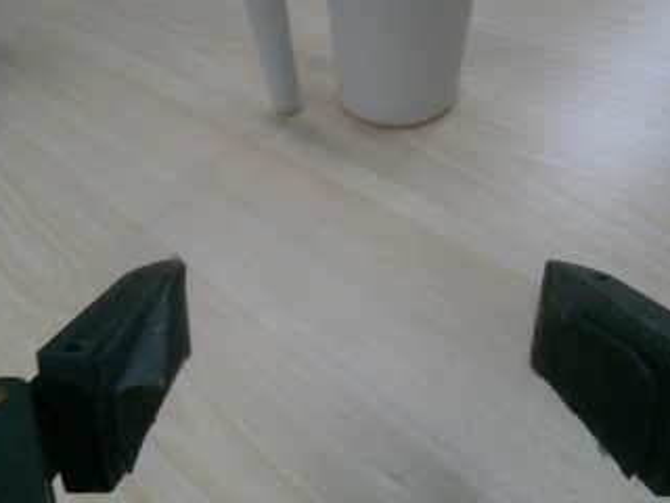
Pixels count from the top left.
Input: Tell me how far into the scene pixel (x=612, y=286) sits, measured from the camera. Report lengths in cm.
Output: 8.2
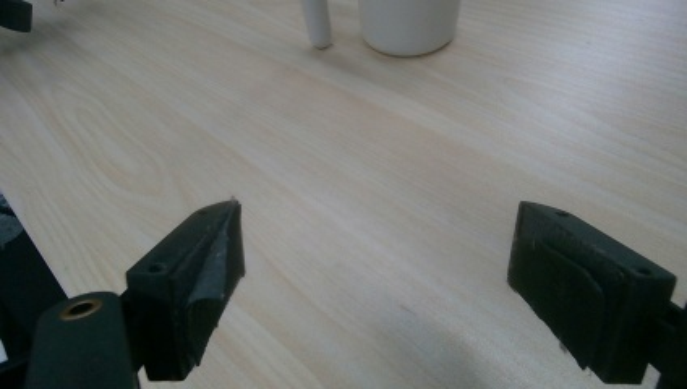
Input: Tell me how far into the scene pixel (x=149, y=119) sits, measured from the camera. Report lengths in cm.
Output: 24.1
